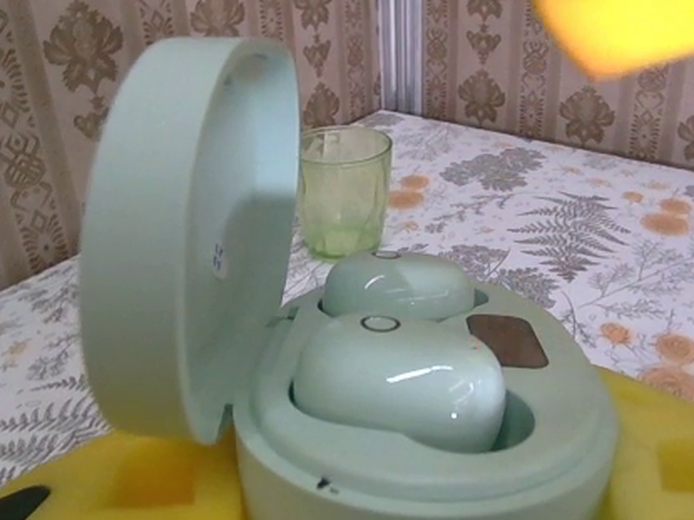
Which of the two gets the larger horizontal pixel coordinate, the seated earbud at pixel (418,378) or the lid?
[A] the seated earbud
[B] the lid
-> A
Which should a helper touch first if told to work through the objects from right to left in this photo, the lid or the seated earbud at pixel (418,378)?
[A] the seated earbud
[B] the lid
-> A
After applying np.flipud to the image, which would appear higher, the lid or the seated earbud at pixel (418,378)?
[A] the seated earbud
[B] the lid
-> A
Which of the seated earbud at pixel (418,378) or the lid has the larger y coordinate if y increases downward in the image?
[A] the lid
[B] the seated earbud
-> B
